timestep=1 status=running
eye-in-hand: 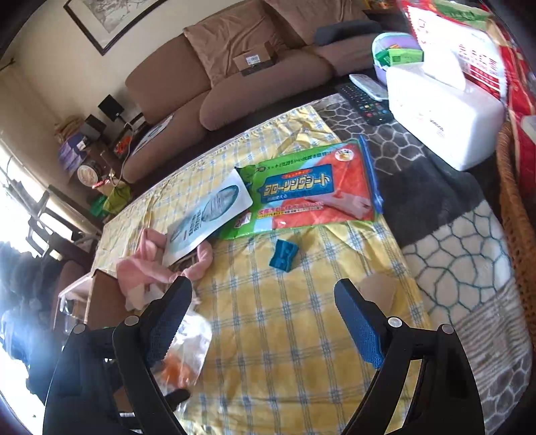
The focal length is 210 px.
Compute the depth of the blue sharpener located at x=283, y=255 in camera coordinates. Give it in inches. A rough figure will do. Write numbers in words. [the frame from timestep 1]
nine inches
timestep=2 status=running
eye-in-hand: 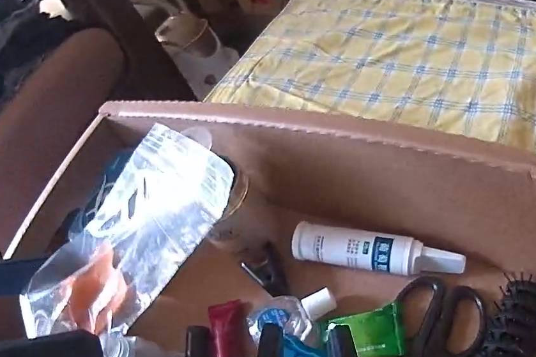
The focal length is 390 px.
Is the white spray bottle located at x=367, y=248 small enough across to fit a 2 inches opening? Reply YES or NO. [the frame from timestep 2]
YES
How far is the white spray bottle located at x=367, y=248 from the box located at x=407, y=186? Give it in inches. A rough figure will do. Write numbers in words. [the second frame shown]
two inches
